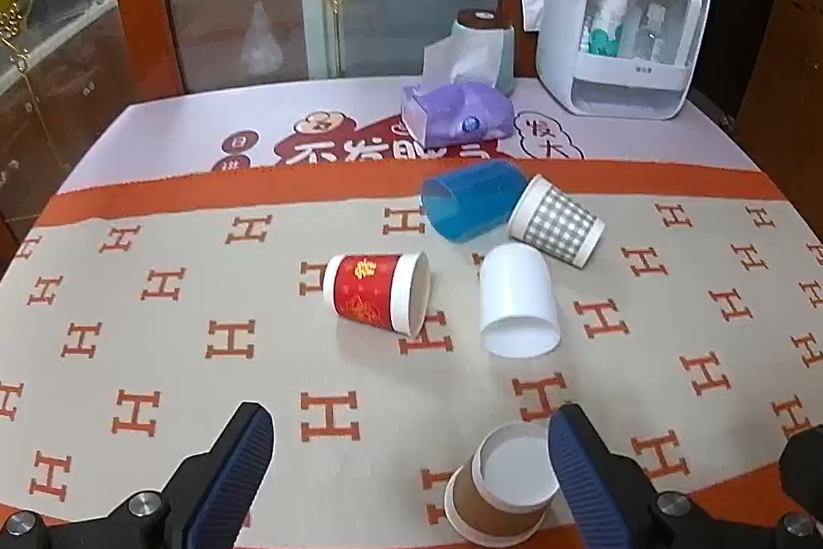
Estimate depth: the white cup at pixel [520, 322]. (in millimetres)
374
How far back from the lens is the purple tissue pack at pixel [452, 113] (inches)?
24
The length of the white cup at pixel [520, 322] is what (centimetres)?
10
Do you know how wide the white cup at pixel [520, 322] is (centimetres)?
6
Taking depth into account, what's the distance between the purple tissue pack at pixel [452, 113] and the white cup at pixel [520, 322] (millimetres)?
352
